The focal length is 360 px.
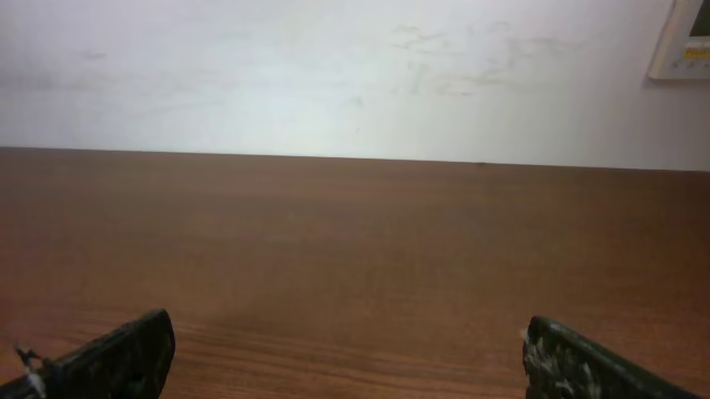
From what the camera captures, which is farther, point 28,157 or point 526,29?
point 28,157

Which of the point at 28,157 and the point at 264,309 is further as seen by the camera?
the point at 28,157

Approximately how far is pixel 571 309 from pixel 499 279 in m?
0.066

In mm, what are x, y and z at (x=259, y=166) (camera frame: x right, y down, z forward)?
(-157, -55, 611)

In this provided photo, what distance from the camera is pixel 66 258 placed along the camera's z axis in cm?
40.2

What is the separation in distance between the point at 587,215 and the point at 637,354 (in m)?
0.219

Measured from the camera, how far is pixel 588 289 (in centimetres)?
34.6

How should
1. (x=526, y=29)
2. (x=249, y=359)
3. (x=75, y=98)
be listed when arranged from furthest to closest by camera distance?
(x=75, y=98) → (x=526, y=29) → (x=249, y=359)

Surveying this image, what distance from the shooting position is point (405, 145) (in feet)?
2.006

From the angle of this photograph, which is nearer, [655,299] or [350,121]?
[655,299]

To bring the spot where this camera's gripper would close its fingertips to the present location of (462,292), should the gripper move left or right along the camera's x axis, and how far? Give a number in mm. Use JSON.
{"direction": "right", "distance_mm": 106}

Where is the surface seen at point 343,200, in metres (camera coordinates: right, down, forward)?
(-0.012, 0.001, 0.507)

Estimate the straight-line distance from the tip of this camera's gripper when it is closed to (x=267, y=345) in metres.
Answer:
0.231

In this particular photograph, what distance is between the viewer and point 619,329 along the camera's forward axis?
0.997 ft

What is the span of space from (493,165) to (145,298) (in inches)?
20.68

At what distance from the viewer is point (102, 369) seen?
6.8 centimetres

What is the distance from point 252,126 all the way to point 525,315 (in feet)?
1.669

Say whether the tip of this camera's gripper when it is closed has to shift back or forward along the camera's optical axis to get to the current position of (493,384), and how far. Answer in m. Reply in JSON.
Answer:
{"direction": "forward", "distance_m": 0.169}

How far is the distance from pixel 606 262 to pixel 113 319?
49.2 centimetres

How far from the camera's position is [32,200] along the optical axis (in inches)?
20.61

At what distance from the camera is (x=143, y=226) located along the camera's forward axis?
456 mm

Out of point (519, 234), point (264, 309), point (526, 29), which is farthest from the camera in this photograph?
point (526, 29)

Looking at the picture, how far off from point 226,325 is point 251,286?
5.0 cm

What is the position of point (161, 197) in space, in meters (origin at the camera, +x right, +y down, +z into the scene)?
(-0.278, -0.002, 0.523)

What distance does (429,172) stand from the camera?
0.577 m

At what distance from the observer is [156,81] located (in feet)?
2.019

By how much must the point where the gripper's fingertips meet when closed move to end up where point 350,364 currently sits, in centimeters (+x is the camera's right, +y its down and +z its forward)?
(-0.1, 9.4, 18.6)
